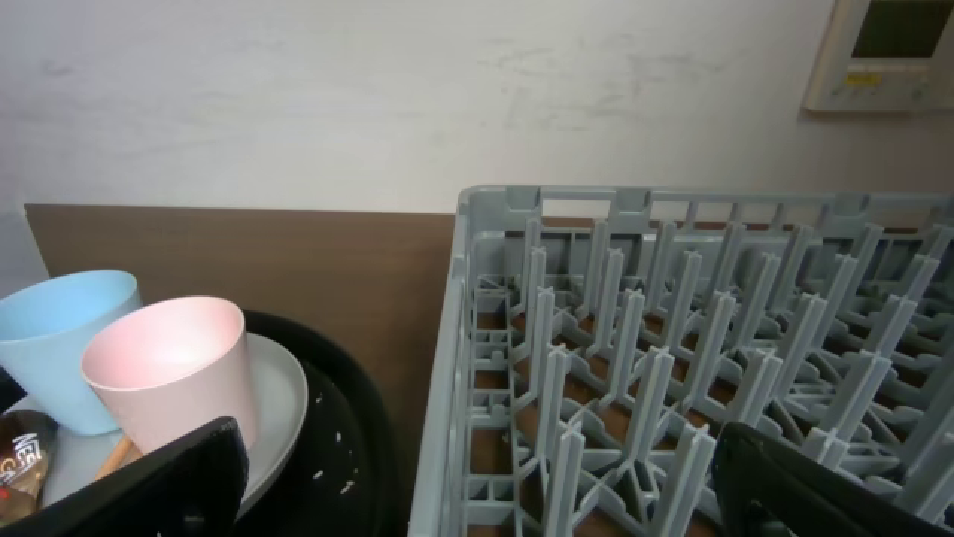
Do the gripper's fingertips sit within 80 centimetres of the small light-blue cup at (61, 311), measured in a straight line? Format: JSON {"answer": true}
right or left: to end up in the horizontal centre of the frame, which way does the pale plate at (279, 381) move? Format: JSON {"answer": "right"}
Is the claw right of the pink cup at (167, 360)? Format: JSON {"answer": true}
